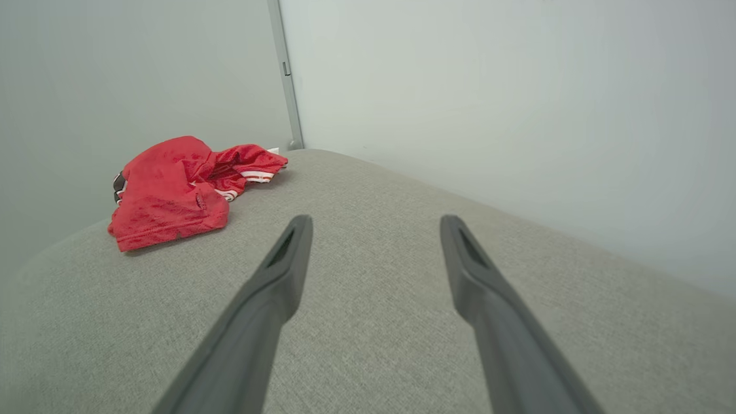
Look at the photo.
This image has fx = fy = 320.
Which is further off, the garment @ (x=171, y=197) or the spot at pixel (x=233, y=131)? Reply in plain English.
Answer:
The spot at pixel (x=233, y=131), it's more distant.
Looking at this photo, is the spot at pixel (x=669, y=391) farther from the camera than the spot at pixel (x=475, y=99)?
Answer:
No
Judging from the image, how far is the garment @ (x=171, y=197) from the spot at pixel (x=669, y=391)? Reply in plain English.
Answer:
Roughly 19.5 inches in a straight line.
What's the spatial distance between the spot at pixel (x=322, y=103) and the spot at pixel (x=603, y=14)? Reply in plain English.
Answer:
I'd say 25.5 inches.
Kindly provide the distance between the spot at pixel (x=475, y=99) and the spot at pixel (x=233, y=131). Reply in plain English.
Answer:
Around 24.8 inches, point to point.
